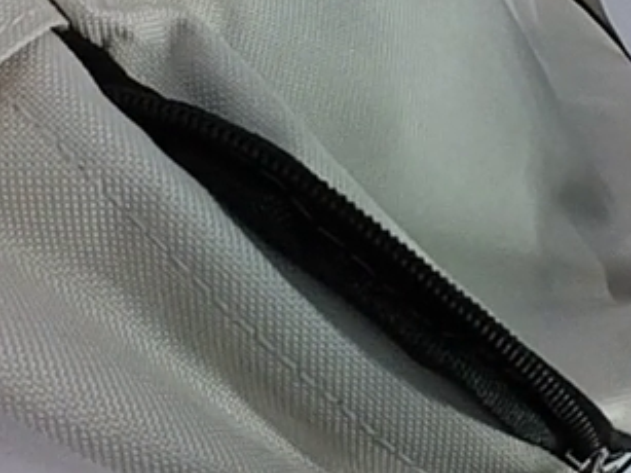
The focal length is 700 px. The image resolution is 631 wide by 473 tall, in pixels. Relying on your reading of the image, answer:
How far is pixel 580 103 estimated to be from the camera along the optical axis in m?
0.24

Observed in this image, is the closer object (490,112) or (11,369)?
(11,369)

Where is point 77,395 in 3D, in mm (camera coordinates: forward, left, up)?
(86, 31, -21)

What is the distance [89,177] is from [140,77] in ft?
0.08

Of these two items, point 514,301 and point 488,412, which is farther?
point 514,301

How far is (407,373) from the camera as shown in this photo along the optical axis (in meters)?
0.10

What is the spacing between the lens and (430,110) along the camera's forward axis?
0.507ft

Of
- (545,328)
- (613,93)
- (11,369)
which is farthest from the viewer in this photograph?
(613,93)

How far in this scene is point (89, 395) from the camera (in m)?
0.09

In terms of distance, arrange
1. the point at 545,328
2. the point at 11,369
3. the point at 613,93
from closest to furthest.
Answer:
the point at 11,369 → the point at 545,328 → the point at 613,93

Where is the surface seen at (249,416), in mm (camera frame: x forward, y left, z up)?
(95, 9, -25)

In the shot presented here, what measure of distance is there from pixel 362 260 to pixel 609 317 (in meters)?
0.10

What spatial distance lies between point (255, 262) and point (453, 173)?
0.08 metres

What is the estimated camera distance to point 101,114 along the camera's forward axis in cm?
9.0

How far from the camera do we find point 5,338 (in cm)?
8.3

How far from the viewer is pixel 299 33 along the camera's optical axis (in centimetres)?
13.3

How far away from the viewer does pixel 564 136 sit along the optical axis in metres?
0.21

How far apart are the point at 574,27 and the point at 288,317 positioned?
0.25 metres

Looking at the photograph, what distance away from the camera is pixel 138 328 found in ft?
0.30

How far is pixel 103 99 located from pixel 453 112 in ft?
0.30

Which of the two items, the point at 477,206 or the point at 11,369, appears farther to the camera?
the point at 477,206

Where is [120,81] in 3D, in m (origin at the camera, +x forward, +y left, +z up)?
(0.098, 0.029, 0.022)
